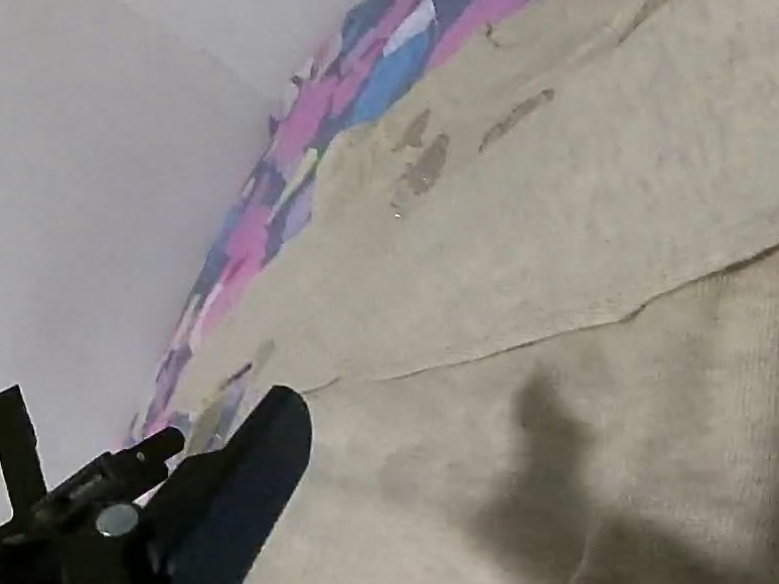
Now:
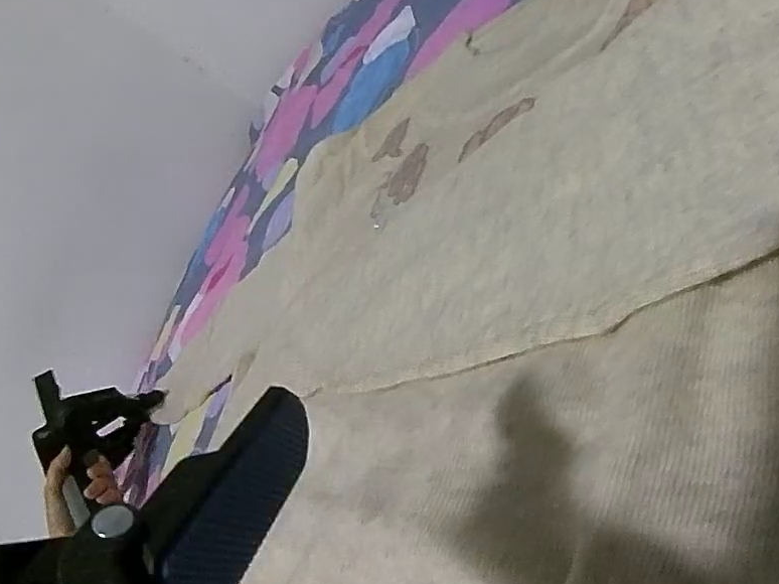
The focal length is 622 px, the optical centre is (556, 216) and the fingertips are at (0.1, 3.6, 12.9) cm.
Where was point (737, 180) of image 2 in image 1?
[751, 174]
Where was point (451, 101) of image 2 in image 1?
[471, 93]
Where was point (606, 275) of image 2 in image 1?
[622, 266]
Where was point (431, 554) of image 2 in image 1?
[448, 540]
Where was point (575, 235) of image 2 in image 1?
[592, 226]
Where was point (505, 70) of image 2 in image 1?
[525, 63]
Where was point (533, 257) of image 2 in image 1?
[551, 248]
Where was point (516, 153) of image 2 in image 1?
[535, 146]
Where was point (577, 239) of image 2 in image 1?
[594, 230]
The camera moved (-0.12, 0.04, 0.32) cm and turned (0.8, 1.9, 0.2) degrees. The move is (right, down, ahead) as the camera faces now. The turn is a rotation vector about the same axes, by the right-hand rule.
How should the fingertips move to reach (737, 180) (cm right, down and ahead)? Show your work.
In image 1: (751, 174)
Lens distortion: too large to triangulate
Depth ≈ 15.4 cm
Right of the camera = (x - centre x) * depth / focal length = (737 - 556) * 15.4 / 622 = 4.5 cm
Down from the camera = (y - centre y) * depth / focal length = (180 - 216) * 15.4 / 622 = -0.9 cm
Offset = (right, down, depth) - fingertips = (4.5, -0.9, 15.4) - (0.1, 3.6, 12.9) = (4.4, -4.5, 2.5) cm
Between the fingers? no
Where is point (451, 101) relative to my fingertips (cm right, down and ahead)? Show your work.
In image 1: (471, 93)
Lens distortion: small
Without the rotation = (471, 93) rotated by (-0.8, -1.9, -0.2) degrees = (450, 102)
Parallax in x = 450 - 451 = -1 px, too small to triangulate
Depth ≈ 36.1 cm
Right of the camera ≈ -6.2 cm
Down from the camera ≈ -6.9 cm
Offset = (right, down, depth) - fingertips = (-6.2, -6.9, 36.1) - (0.1, 3.6, 12.9) = (-6.3, -10.5, 23.2) cm
Between the fingers? no
